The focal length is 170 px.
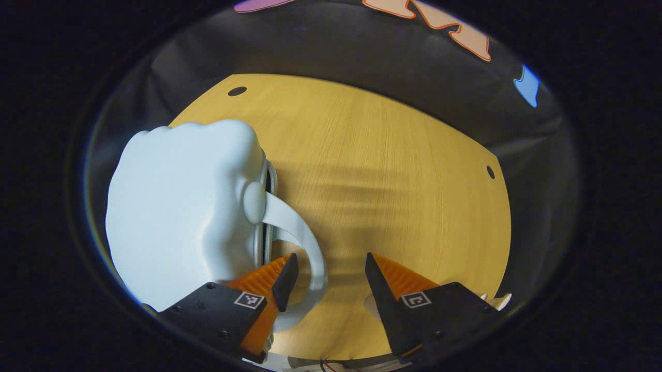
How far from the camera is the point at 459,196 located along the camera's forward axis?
320 mm

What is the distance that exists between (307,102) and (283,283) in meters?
0.398

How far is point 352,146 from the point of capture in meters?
0.309

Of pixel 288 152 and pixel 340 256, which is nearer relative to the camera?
pixel 340 256

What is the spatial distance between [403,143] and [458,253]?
0.319 meters

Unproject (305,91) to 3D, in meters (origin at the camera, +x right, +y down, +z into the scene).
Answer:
(-0.067, -0.294, 0.357)

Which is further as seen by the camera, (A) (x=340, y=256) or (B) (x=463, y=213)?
(B) (x=463, y=213)

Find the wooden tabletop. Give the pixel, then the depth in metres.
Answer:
(393, 170), 0.305 metres

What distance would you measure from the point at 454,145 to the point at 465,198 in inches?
7.72

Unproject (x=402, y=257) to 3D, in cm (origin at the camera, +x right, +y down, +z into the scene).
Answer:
(12.1, 13.1, 24.3)

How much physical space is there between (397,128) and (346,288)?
15.62 inches

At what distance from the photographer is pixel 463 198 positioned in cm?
32.1

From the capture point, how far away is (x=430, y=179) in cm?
31.8

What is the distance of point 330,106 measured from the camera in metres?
0.345

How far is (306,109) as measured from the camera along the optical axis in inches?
12.98

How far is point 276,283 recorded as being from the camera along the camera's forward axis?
0.088m

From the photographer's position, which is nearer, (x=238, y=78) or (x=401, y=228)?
(x=401, y=228)

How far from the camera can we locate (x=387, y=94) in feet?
1.288

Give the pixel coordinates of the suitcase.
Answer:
[181,206]
